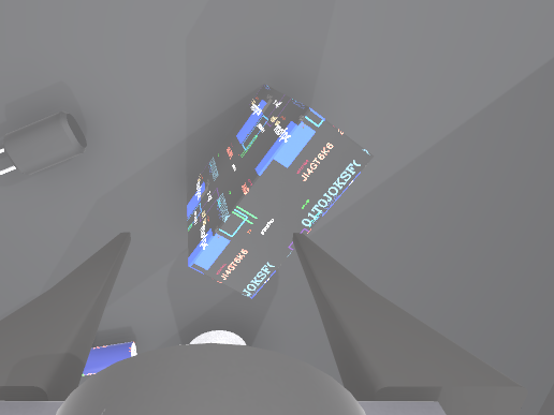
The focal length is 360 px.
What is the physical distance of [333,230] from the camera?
11.91 inches

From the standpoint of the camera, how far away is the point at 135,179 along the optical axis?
24.3 cm

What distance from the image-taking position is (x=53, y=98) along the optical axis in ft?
0.677

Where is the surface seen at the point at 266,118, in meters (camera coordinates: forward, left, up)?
(0.195, 0.007, 0.049)

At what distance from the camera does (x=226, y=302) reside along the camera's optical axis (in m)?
0.309

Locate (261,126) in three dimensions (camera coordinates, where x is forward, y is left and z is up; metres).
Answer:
(0.196, 0.010, 0.045)

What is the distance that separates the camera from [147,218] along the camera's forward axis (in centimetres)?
25.8

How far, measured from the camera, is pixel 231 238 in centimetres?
17.4

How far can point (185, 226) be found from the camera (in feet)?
0.882

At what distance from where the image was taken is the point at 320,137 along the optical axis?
163 millimetres
